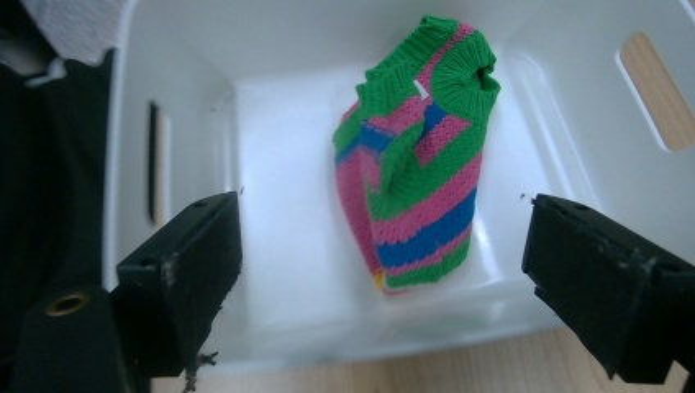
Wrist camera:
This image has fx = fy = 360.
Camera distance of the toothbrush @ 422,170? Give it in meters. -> I can't spot any toothbrush.
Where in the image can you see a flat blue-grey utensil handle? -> I don't see the flat blue-grey utensil handle anywhere in the frame.
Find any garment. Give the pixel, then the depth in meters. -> 413,156, 0.205 m
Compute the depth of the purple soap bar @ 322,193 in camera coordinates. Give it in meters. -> I don't see any purple soap bar in this image.
